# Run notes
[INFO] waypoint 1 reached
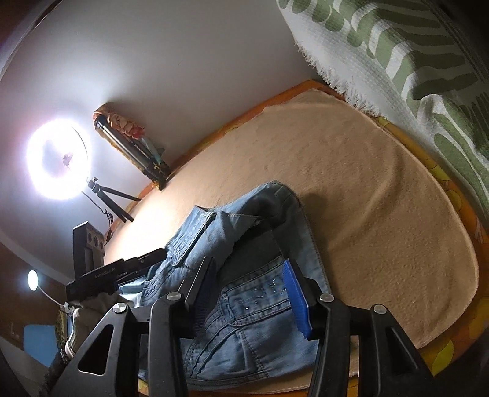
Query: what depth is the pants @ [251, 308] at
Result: 17.1 centimeters
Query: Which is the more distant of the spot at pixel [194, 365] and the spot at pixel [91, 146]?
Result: The spot at pixel [91, 146]
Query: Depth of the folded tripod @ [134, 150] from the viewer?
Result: 44.6 centimeters
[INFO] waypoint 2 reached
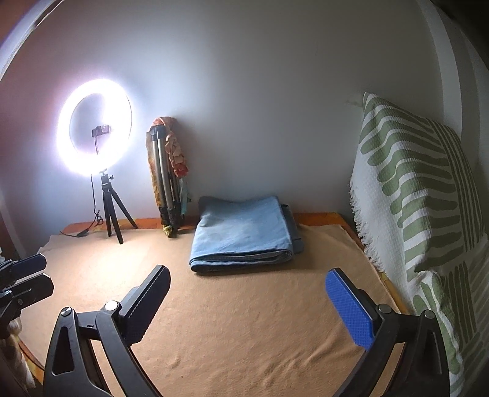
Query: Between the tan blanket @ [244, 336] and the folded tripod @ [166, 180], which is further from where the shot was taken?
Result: The folded tripod
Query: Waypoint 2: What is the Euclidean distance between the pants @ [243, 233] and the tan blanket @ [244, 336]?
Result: 24.7 centimeters
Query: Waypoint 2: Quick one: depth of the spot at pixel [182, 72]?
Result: 38.7 centimeters
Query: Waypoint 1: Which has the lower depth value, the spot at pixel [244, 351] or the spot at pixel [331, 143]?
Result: The spot at pixel [244, 351]
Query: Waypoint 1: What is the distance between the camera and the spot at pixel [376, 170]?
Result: 19.3 centimeters
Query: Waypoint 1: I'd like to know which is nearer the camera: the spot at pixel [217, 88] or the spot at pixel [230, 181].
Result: The spot at pixel [230, 181]
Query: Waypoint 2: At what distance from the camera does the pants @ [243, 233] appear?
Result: 45.1 centimeters
